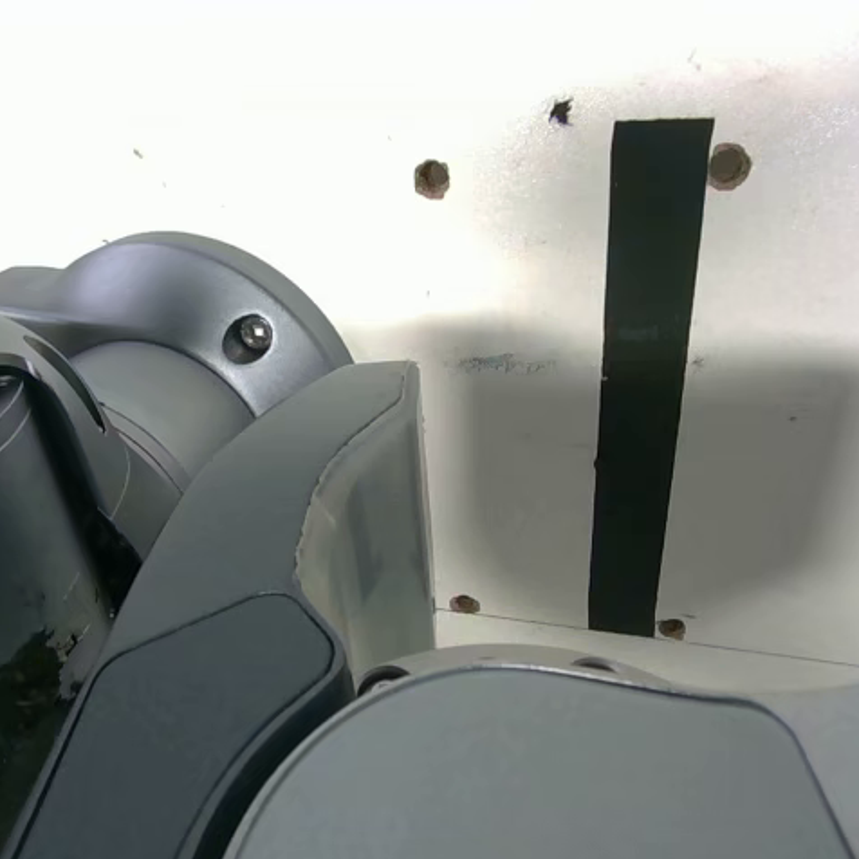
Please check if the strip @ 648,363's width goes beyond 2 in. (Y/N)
N.
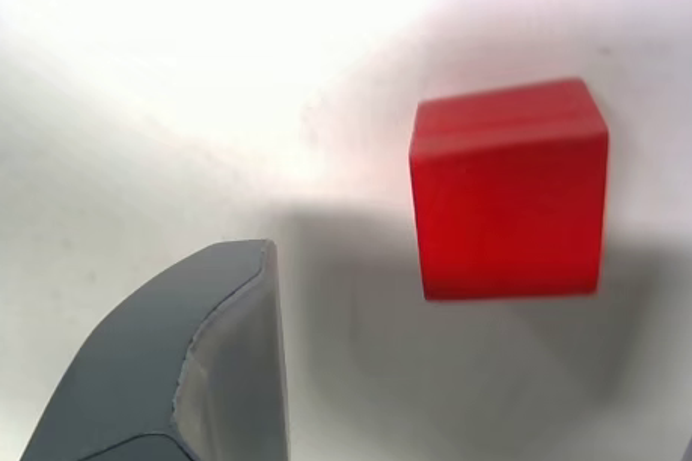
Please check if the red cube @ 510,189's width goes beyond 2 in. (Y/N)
N.
